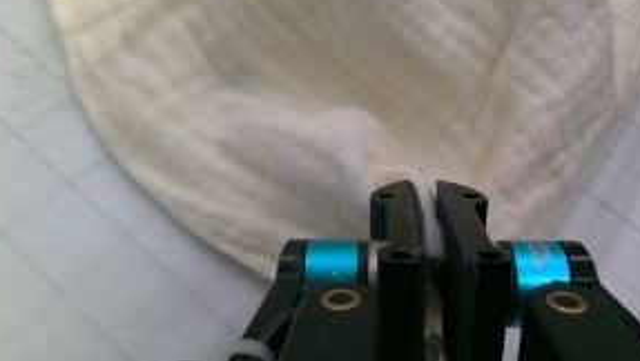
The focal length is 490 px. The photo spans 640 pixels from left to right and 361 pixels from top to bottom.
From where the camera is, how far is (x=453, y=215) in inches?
3.38

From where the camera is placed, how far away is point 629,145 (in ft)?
0.511

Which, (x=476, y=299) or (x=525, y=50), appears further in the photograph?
(x=525, y=50)

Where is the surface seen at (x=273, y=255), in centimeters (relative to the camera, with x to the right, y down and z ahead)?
(-1.0, 1.7, 11.0)

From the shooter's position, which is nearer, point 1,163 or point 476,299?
point 476,299

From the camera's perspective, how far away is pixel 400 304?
74mm

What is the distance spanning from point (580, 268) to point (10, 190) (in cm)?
13.9

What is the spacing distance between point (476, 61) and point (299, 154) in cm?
5.4

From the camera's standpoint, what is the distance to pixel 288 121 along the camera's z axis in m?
0.123

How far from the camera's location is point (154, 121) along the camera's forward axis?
0.435 ft

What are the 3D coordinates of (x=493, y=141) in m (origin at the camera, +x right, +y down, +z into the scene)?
(0.045, -0.010, 0.121)

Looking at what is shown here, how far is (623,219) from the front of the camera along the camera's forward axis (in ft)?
0.462

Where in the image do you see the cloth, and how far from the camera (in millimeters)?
(351, 43), 135 millimeters

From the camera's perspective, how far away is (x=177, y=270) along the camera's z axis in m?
0.127

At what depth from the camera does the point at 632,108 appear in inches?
6.48

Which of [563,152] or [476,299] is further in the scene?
[563,152]

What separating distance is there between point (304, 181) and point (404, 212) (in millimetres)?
31

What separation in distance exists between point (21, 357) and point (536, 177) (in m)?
0.129
